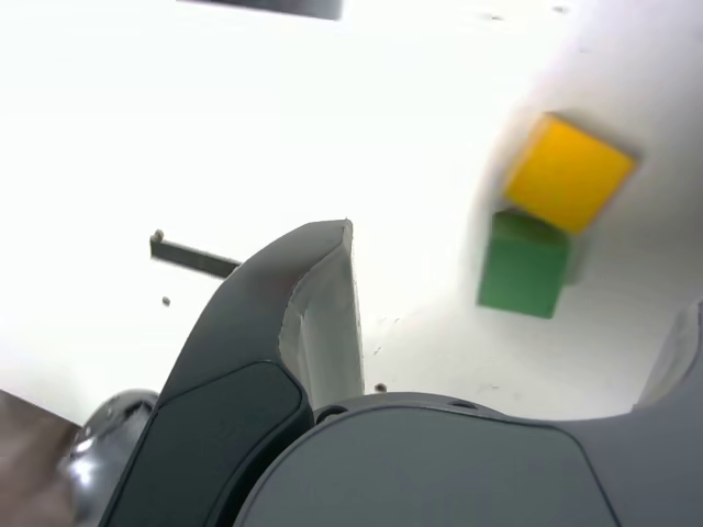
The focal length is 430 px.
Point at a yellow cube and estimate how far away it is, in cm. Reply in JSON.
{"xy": [565, 176], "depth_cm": 19.2}
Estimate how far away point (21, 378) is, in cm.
52.2
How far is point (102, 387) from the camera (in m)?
0.467
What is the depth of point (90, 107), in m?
0.314
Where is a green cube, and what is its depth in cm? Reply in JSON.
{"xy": [523, 279], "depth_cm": 21.8}
